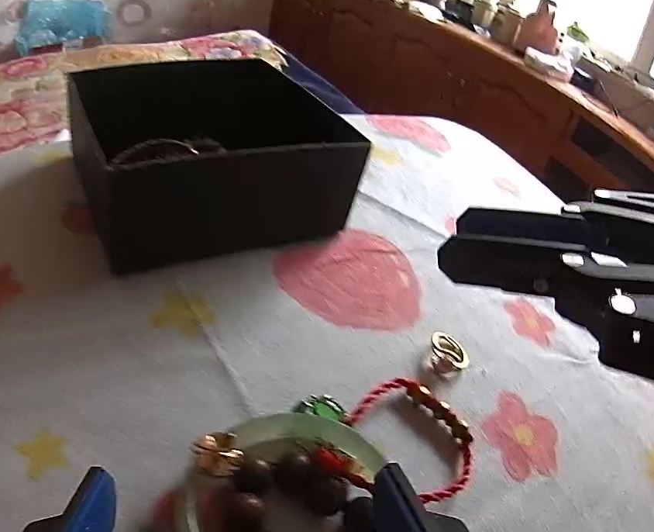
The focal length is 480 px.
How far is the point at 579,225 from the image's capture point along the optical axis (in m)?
0.168

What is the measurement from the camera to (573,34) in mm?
1348

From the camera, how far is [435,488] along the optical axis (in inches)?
6.36

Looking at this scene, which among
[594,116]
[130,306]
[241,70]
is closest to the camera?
[130,306]

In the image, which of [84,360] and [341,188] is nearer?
[84,360]

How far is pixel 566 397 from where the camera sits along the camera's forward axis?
0.718 ft

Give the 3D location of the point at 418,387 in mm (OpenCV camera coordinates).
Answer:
(39, 48, 189)

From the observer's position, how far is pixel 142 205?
18.1cm

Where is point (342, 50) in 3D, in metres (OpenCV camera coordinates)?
(0.093, -0.880, 1.812)

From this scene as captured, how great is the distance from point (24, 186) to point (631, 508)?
36.8 centimetres

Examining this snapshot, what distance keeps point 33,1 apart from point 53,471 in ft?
6.698

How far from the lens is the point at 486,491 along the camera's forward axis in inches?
6.54

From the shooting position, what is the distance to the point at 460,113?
4.821ft

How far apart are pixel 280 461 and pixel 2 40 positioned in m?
2.064

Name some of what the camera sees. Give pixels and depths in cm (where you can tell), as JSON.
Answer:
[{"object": "jade bangle", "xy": [283, 516]}, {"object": "black box", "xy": [216, 167], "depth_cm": 18.9}]

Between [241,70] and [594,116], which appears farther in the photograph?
[594,116]

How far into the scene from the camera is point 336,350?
0.199m

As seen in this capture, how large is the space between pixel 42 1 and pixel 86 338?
1988 mm
